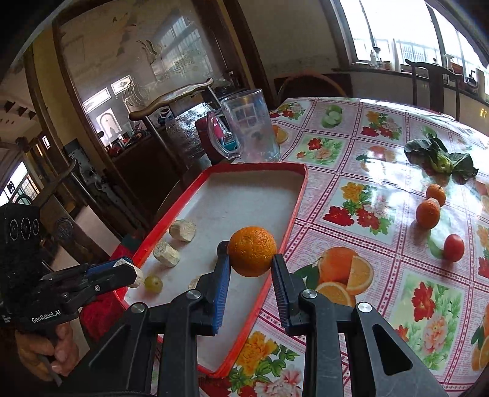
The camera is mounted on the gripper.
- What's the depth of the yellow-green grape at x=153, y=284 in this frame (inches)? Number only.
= 8.2
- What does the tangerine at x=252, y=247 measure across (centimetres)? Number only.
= 3.0
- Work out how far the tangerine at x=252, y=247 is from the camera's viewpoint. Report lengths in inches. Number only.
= 4.6
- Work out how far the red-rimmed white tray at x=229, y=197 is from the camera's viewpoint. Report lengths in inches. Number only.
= 12.6
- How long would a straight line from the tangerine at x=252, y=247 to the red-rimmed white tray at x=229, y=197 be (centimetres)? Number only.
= 21.3
